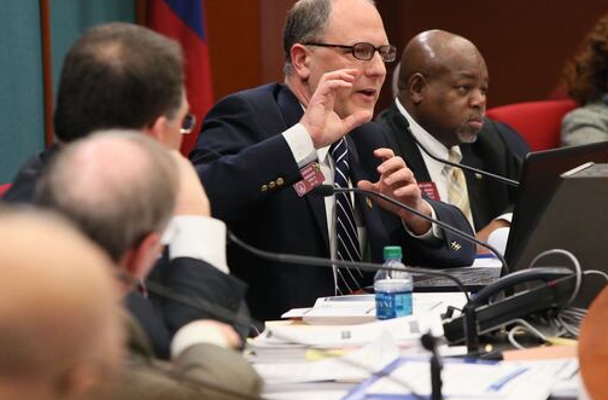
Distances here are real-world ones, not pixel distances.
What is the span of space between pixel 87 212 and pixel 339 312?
2005mm

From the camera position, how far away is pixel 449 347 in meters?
4.02

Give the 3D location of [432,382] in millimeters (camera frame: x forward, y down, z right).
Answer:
(3146, 245, 173)

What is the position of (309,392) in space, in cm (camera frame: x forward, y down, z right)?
(350, 29, 1)

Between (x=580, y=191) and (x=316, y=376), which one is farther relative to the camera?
(x=580, y=191)

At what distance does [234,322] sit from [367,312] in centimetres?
109

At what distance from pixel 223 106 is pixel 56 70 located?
2511 mm

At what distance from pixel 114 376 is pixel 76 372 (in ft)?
0.48

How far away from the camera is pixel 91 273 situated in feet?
4.72

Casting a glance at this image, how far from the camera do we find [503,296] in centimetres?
447

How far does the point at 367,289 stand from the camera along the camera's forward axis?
5.70 m

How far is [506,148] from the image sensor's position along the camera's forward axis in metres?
8.65

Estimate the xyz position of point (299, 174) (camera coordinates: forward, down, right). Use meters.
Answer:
(5.54, -0.06, -0.01)

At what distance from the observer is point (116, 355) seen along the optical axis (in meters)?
1.60

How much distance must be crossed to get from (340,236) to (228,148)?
37 centimetres

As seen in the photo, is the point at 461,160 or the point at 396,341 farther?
the point at 461,160

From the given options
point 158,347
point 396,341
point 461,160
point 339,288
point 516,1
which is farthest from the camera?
point 516,1

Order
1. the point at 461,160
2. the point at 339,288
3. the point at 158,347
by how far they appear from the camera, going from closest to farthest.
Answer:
the point at 158,347 → the point at 339,288 → the point at 461,160

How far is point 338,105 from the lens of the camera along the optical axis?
242 inches

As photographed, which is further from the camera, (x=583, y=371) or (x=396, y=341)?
(x=396, y=341)

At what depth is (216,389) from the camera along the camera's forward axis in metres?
2.29

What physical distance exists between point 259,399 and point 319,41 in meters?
4.09

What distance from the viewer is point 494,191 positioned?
820cm
